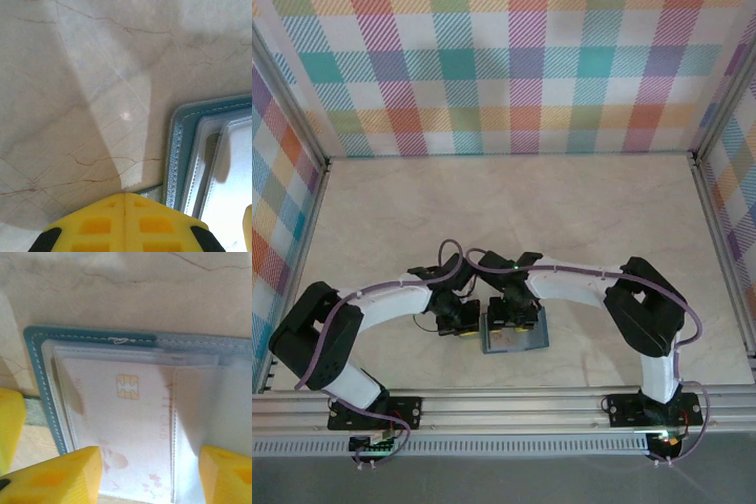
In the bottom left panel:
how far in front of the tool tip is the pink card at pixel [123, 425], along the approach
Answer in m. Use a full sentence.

To be level with the pink card at pixel [123, 425], the gripper must still advance 0.008 m.

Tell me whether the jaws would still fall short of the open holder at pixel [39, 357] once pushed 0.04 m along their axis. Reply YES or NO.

NO

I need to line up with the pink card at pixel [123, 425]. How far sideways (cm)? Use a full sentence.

The lateral shift required before the jaws line up with the pink card at pixel [123, 425] is 1.2 cm to the left.

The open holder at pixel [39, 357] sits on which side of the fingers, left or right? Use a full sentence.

With the gripper as reference, the open holder at pixel [39, 357] sits to the left.

